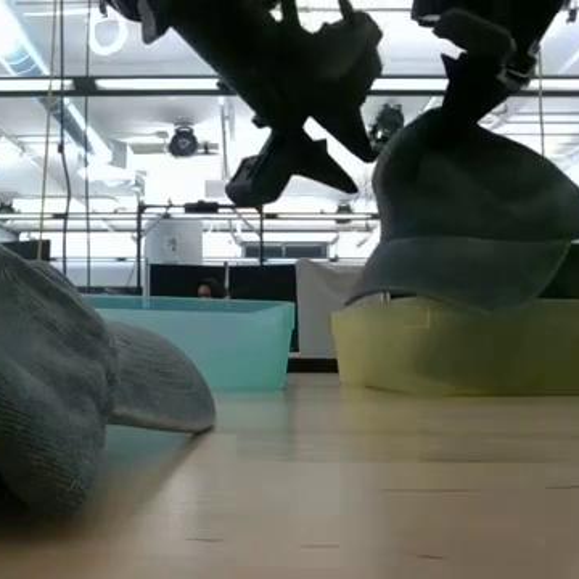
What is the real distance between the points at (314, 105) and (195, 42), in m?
0.094
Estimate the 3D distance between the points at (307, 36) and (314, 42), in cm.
1.2
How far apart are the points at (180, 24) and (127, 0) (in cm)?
5.5
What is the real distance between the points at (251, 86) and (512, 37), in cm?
18.1
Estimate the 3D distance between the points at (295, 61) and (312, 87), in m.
0.026
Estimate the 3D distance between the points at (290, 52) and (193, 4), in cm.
7.3
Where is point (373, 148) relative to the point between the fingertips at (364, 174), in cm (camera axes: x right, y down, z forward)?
0.7, -2.1, -0.6
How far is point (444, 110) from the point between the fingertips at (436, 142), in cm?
3.2
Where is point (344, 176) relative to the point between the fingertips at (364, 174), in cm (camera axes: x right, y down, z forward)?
-2.2, 0.6, -2.3
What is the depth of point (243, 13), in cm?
35.2
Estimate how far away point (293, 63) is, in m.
0.360
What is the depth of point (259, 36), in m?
0.360
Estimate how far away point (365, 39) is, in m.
0.334
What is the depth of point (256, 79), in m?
0.376
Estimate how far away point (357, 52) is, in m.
0.332
